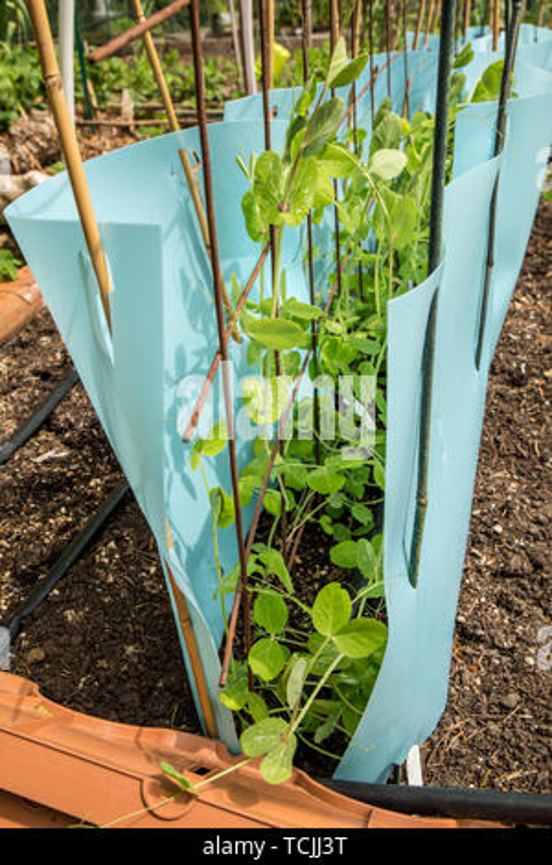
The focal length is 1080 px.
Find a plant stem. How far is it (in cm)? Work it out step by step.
Location: (317, 689)
Endpoints: (291, 733), (330, 637)
Size in pixels = √((330 - 291)² + (733 - 637)²) = 104 px
Physical size ≈ 7.7 cm
Distance = focal length · physical size / size in pixels = 1080 · 7.7 / 104 = 80.0 cm
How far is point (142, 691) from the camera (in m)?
1.006
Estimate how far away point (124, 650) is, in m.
1.053
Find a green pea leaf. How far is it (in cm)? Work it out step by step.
Location: (322, 126)
Endpoints: (306, 157), (339, 98)
Size in pixels = √((339 - 306)² + (157 - 98)²) = 68 px
Physical size ≈ 4.8 cm
Distance = focal length · physical size / size in pixels = 1080 · 4.8 / 68 = 76.2 cm
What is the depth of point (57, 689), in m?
1.013
